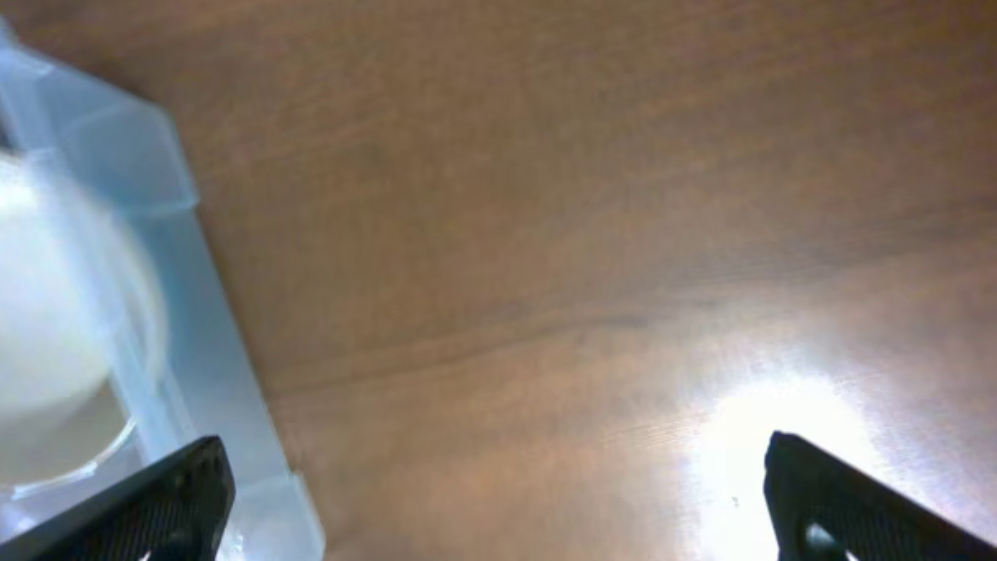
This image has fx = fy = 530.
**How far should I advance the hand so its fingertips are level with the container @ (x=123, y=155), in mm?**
approx. 255 mm

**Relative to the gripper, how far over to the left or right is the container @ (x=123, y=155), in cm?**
left 22.7 cm

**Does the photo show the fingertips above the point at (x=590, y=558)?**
yes

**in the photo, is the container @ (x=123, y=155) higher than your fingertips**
yes

